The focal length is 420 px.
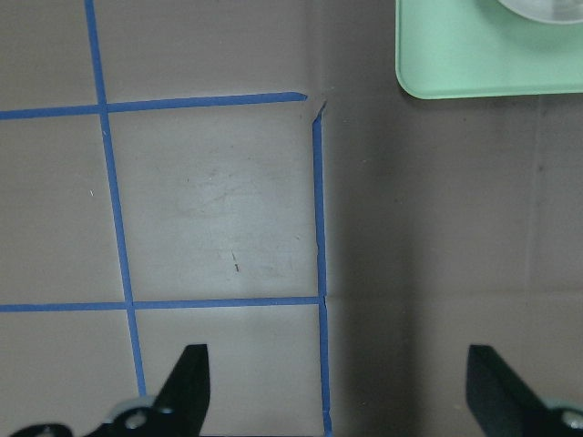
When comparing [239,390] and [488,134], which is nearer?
[488,134]

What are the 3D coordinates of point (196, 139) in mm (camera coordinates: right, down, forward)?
(-113, -89, 479)

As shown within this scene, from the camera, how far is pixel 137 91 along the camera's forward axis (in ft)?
1.55

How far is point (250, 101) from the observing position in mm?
467

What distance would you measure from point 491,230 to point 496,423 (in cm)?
39.9

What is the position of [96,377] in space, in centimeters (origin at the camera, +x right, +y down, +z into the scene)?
(-26.0, 20.9, 54.9)

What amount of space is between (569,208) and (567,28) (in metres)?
0.19

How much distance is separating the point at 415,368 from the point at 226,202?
1.016ft

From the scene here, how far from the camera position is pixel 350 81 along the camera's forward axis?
0.46 m

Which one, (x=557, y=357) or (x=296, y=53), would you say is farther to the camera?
(x=557, y=357)

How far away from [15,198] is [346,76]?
1.360ft

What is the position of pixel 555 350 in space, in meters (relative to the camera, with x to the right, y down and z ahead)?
(0.315, 0.162, 0.510)

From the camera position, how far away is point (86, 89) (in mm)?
474

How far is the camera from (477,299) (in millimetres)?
501

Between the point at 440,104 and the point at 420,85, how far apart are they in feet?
0.10

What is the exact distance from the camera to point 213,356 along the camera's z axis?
534 mm

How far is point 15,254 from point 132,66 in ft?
0.90

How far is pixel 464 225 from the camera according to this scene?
19.05 inches

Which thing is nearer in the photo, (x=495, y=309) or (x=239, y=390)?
(x=495, y=309)

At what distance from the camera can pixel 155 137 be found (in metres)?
0.48

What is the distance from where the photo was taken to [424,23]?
1.440 ft
